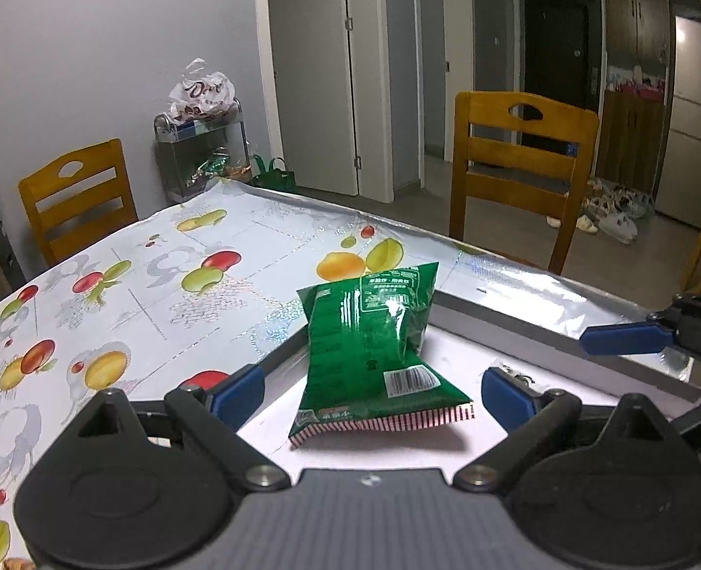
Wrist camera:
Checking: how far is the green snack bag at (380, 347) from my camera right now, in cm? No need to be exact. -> I'd estimate 21 centimetres.
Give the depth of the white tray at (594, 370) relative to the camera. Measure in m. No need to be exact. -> The camera is 0.22 metres from the white tray at (594, 370).
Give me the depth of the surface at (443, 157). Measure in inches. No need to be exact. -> Estimated at 127 inches.
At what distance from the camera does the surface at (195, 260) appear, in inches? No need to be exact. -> About 18 inches from the camera.
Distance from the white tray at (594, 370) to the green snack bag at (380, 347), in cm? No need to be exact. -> Just about 17 centimetres.
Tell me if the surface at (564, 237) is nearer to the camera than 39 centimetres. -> nope
